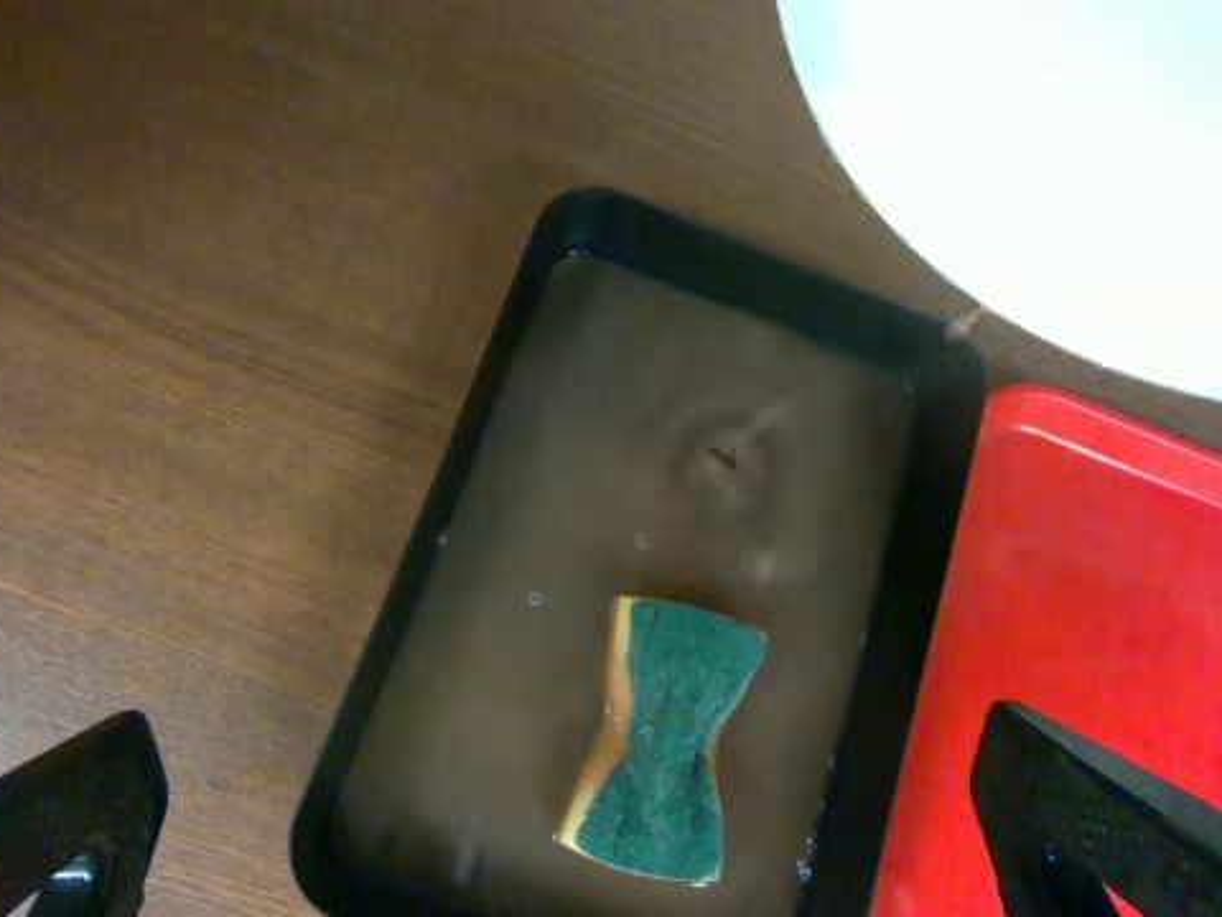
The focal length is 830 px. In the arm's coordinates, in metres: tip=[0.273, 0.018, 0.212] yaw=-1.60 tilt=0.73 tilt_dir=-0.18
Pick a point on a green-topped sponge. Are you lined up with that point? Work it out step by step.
Green-topped sponge: pixel (642, 824)
Spot straight below the gripper: (497, 705)
Error right in the picture ~ 0.050 m
Error up in the picture ~ -0.039 m
Picture right, in the arm's axes = (cos(yaw), sin(yaw)) = (cos(-1.60), sin(-1.60)) = (-0.029, -1.000)
Picture up, in the arm's axes = (-sin(yaw), cos(yaw)) = (1.000, -0.029)
Move = error right * picture right + error up * picture up = 0.050 * (-0.029, -1.000) + (-0.039) * (1.000, -0.029) = (-0.040, -0.049) m
Target = tip + move = (0.273, 0.018) + (-0.040, -0.049) = (0.233, -0.031) m
Length of the move = sqrt((-0.040)**2 + (-0.049)**2) = 0.063 m
Lined up (within 0.02 m)? 0.063 >= 0.02, so no
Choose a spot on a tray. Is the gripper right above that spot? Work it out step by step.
Tray: pixel (599, 225)
Spot straight below the gripper: (497, 705)
Error right in the picture ~ 0.034 m
Error up in the picture ~ 0.191 m
Picture right, in the arm's axes = (cos(yaw), sin(yaw)) = (cos(-1.60), sin(-1.60)) = (-0.029, -1.000)
Picture up, in the arm's axes = (-sin(yaw), cos(yaw)) = (1.000, -0.029)
Move = error right * picture right + error up * picture up = 0.034 * (-0.029, -1.000) + 0.191 * (1.000, -0.029) = (0.190, -0.040) m
Target = tip + move = (0.273, 0.018) + (0.190, -0.040) = (0.463, -0.022) m
Length of the move = sqrt(0.190**2 + (-0.040)**2) = 0.194 m
Lined up (within 0.02 m)? 0.194 >= 0.02, so no
